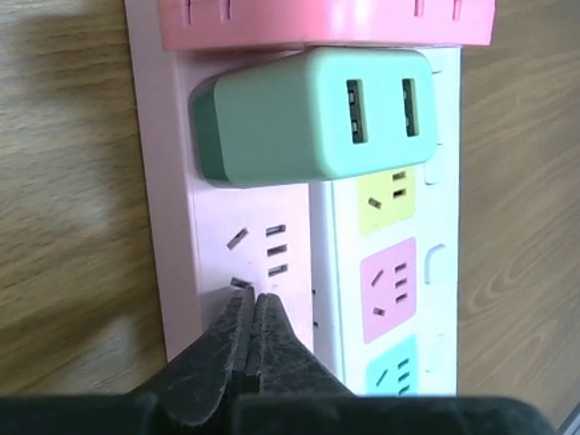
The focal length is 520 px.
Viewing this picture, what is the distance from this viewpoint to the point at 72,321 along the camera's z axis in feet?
0.473

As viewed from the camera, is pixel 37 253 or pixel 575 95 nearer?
pixel 37 253

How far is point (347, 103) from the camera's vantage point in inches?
4.03

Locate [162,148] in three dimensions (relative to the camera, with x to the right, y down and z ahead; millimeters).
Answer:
(-34, -18, 140)

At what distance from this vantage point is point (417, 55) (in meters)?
0.114

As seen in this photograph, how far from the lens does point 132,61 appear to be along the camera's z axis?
0.145 m

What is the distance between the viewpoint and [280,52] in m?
0.127

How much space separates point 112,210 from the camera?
0.487 ft

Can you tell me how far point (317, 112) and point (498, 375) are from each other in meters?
0.309

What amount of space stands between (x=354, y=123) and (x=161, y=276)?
81mm

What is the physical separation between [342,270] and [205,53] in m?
0.082

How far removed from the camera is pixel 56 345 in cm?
14.2

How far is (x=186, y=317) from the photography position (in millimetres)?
149

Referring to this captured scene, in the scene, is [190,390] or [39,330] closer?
[190,390]

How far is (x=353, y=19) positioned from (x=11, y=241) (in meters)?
0.100

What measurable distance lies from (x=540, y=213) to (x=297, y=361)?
310mm

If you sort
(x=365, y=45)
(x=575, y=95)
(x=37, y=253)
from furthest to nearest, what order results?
1. (x=575, y=95)
2. (x=37, y=253)
3. (x=365, y=45)

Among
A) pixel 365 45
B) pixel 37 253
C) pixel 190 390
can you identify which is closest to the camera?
pixel 190 390

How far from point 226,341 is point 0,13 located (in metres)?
0.094

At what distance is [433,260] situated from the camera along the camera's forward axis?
0.209 metres

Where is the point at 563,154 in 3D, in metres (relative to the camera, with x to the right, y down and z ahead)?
(0.188, -0.043, 0.364)

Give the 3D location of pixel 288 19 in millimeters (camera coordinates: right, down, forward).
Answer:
(0, -33, 88)

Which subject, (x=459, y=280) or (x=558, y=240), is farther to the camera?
(x=558, y=240)
